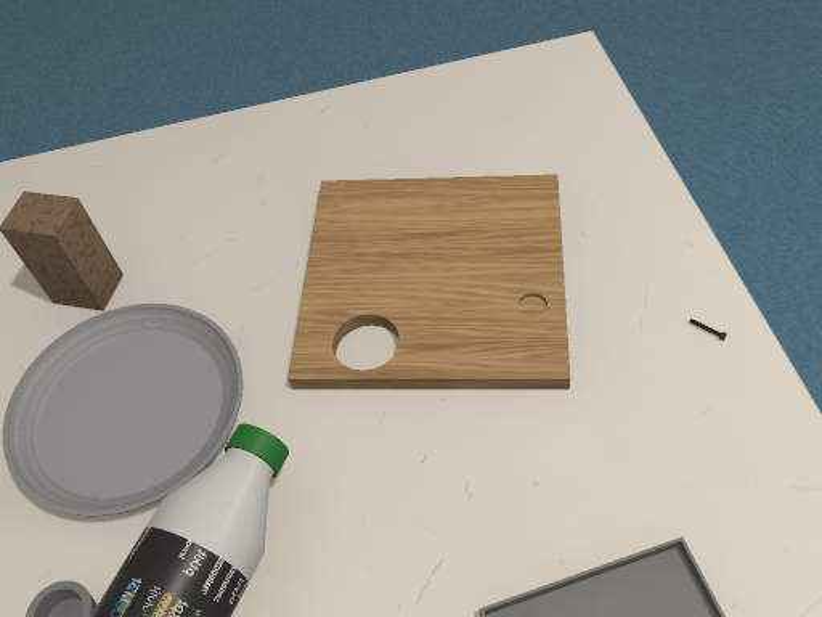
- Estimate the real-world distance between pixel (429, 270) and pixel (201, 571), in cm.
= 22.1
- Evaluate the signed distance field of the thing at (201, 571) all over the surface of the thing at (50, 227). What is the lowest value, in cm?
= 14.9
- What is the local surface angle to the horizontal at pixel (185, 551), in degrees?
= 15
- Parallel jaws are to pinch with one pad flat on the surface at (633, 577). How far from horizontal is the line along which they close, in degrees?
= 90
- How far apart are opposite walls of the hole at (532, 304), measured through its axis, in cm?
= 1.7
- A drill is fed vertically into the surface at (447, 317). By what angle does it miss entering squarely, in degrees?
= 0
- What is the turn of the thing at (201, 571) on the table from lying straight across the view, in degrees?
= 67
